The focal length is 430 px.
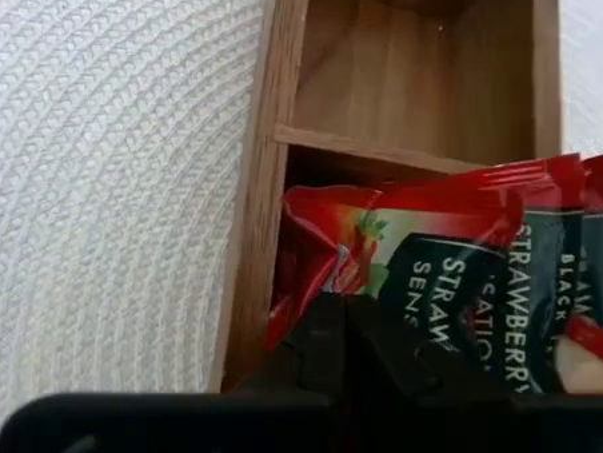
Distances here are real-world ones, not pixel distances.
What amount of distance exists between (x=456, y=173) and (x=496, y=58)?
2.01 inches

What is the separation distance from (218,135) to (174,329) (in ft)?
0.188

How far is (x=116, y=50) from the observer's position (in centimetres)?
12.5

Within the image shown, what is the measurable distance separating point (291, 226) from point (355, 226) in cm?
1.6

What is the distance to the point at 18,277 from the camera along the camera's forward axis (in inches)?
4.40

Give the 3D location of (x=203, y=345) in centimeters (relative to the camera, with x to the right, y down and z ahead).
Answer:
(-2.8, 3.3, 12.2)

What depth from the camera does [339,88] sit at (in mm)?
140

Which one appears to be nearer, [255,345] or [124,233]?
[255,345]

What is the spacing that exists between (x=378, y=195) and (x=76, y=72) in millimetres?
91

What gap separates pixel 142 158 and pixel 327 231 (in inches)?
2.31

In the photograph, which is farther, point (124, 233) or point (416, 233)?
point (124, 233)

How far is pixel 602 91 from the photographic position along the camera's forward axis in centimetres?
16.9

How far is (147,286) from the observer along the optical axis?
119mm

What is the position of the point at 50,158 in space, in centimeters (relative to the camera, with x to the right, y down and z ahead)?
(-6.9, -1.9, 11.7)

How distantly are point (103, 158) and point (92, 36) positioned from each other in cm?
3.6

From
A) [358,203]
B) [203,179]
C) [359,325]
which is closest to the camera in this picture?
[359,325]

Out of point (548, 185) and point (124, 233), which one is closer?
point (548, 185)

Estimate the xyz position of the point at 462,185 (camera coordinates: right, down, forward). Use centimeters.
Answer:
(3.7, -0.9, 9.9)

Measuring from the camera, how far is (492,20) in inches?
5.42

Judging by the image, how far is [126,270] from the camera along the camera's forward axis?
11.9 cm

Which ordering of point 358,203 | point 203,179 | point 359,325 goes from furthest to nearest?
point 203,179, point 358,203, point 359,325

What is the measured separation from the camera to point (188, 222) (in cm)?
12.4

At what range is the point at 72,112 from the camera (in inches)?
4.73
